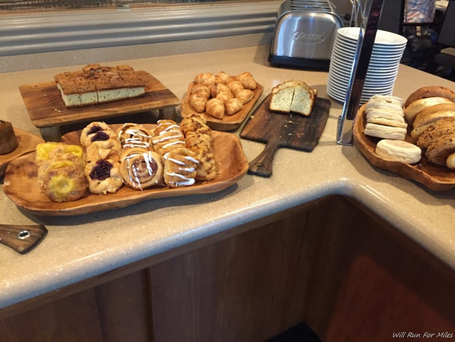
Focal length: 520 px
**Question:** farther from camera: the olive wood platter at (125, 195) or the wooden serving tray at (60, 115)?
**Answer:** Probably the wooden serving tray.

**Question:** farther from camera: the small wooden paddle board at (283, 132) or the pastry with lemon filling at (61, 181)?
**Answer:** Probably the small wooden paddle board.

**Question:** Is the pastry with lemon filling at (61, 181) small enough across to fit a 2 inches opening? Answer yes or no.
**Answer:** No.

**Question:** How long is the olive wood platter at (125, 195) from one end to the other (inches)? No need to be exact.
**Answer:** It comes to about 18 inches.

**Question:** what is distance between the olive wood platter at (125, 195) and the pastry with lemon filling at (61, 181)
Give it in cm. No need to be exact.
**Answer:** ~11 centimetres

